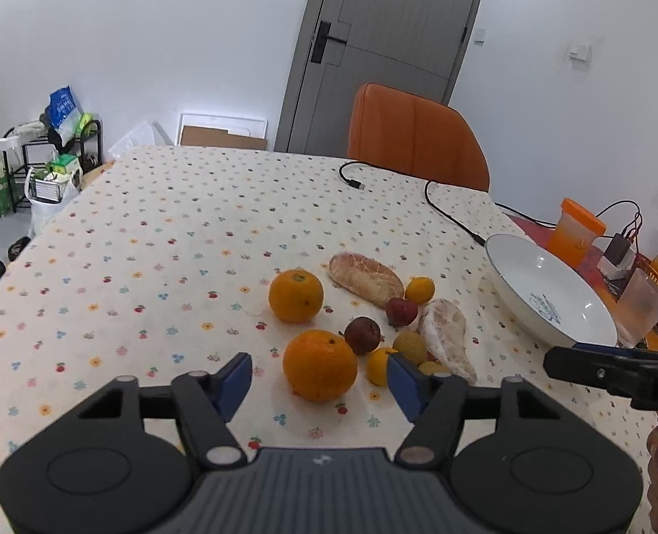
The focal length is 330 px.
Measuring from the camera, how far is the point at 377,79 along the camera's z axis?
5.013 feet

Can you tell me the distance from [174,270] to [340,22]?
1633 mm

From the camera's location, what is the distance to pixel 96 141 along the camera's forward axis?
4.532 feet

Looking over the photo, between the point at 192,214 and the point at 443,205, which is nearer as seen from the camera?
the point at 192,214

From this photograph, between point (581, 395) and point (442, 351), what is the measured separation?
180mm

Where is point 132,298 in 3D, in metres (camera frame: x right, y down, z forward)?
(-0.143, 0.022, 0.210)

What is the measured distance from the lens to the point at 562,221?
492mm

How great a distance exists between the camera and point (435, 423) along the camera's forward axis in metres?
0.070

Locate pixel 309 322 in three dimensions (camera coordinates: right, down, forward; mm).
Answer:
(-15, 40, 239)

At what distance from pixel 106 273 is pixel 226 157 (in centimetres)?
30.8

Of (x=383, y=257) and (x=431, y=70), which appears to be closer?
(x=383, y=257)

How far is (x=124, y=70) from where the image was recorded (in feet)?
4.036

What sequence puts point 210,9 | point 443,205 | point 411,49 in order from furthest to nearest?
point 411,49, point 210,9, point 443,205

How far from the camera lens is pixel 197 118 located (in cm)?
147.9

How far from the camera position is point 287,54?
54.91 inches

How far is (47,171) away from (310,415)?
1742mm

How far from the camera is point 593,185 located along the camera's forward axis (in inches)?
31.56

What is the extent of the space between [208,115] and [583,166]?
65.72 inches

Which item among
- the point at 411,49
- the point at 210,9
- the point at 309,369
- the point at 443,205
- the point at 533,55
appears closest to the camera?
the point at 309,369

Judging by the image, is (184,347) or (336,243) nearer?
(184,347)

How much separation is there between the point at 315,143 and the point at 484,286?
5.045ft

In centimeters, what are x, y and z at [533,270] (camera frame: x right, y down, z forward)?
(28.0, 0.3, 38.9)

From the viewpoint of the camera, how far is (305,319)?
0.228m
